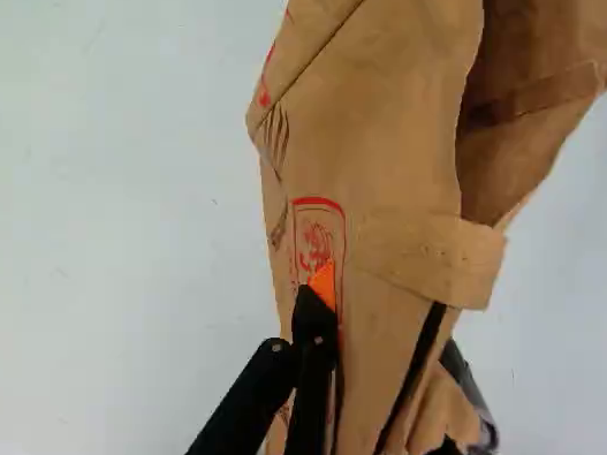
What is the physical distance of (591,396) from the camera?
2.029 feet

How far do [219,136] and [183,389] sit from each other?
0.627 metres

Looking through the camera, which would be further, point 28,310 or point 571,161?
point 28,310

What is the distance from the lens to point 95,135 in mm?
708

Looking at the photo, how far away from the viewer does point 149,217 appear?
70.3cm

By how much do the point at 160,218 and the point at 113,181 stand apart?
14.0 cm

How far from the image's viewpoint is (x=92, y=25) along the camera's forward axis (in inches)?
27.55

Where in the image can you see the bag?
(385, 162)

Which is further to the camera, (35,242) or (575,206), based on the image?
(35,242)

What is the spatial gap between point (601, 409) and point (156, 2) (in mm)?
1533

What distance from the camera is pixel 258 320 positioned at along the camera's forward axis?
688mm

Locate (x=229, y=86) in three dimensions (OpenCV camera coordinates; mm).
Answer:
(-171, -330, 677)

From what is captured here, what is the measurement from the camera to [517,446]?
0.638 metres

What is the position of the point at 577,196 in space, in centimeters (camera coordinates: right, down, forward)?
(69.2, -8.0, 61.1)

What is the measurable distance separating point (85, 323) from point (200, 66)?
679 millimetres

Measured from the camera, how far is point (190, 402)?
27.91 inches

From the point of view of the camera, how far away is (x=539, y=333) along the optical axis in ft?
2.060
